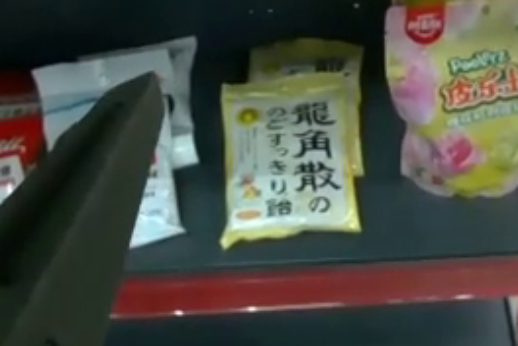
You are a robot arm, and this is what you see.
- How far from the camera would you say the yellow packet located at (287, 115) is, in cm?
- 67.3 cm
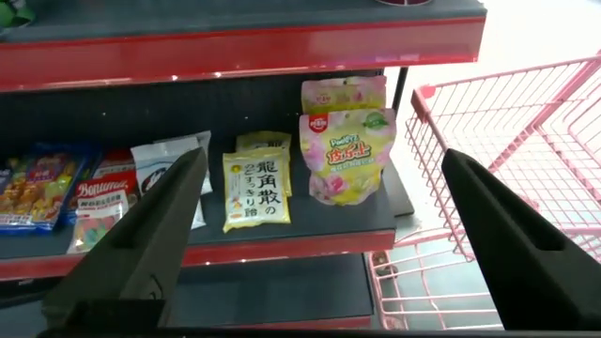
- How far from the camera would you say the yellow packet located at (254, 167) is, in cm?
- 67.0 cm
